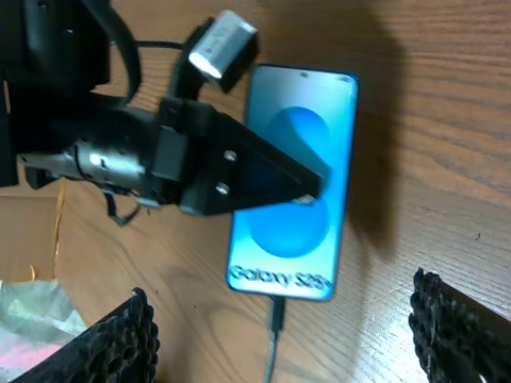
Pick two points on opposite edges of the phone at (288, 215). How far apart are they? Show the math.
Physical size ≈ 15.1 cm
Edge pixels: (279, 295), (306, 70)
Apparent size = √((306 − 279)² + (295 − 70)²) = 227 px
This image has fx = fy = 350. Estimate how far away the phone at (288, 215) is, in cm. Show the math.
Distance = focal length × physical size ÷ apparent size = 350 × 15.1 ÷ 227 = 23.3 cm
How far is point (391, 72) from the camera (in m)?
0.27
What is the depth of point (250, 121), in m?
0.23
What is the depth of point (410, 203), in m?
0.25
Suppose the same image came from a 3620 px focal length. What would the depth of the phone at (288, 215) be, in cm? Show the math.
Distance = focal length × physical size ÷ apparent size = 3620 × 15.1 ÷ 227 = 240.8 cm
